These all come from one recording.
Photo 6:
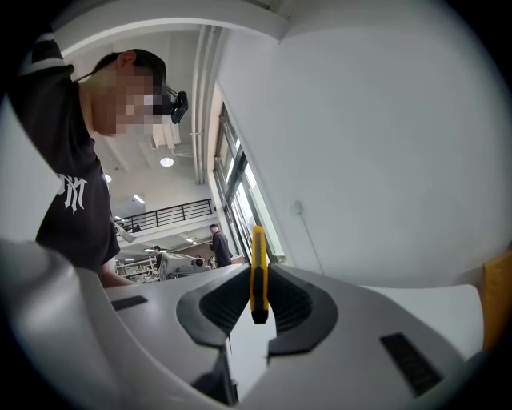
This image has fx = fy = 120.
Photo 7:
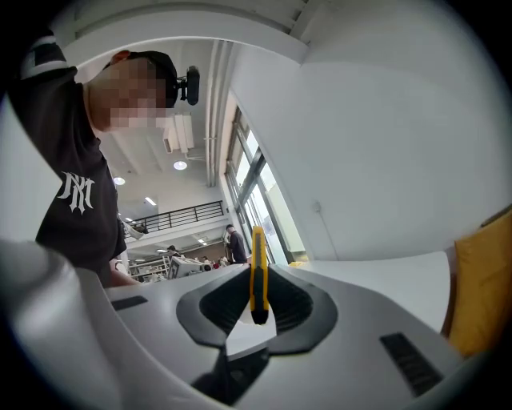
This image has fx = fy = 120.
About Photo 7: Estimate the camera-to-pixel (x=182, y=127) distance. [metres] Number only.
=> 3.14
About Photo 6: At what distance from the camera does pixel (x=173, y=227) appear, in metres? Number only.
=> 4.55
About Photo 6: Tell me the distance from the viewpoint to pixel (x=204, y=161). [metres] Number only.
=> 4.37
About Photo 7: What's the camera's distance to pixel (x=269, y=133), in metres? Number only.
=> 1.45
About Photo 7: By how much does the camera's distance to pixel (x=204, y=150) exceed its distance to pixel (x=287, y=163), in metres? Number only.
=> 3.26
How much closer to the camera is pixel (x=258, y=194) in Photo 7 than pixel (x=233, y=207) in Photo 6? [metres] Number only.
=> 0.61
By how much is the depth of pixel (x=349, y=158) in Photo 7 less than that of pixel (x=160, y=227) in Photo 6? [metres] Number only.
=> 3.63
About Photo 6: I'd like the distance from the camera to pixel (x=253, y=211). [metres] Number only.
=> 2.18
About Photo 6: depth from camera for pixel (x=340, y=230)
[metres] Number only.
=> 0.59
